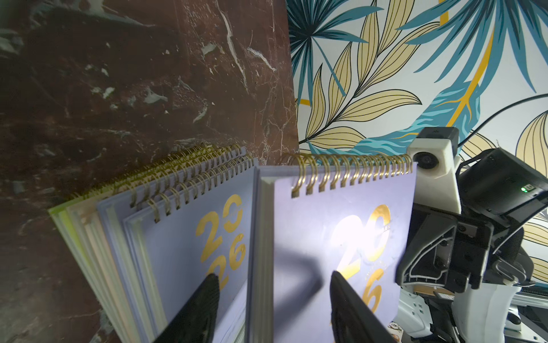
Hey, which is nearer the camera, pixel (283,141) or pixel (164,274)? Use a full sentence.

Of pixel (283,141) and pixel (164,274), nearest the camera position is pixel (164,274).

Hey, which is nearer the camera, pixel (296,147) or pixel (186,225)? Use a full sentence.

Of pixel (296,147) and pixel (186,225), nearest the camera position is pixel (186,225).

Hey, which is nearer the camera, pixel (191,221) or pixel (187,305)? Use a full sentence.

Of pixel (191,221) and pixel (187,305), nearest the camera position is pixel (187,305).

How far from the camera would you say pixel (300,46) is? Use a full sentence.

Pixel (300,46) has a depth from the camera of 0.605m.

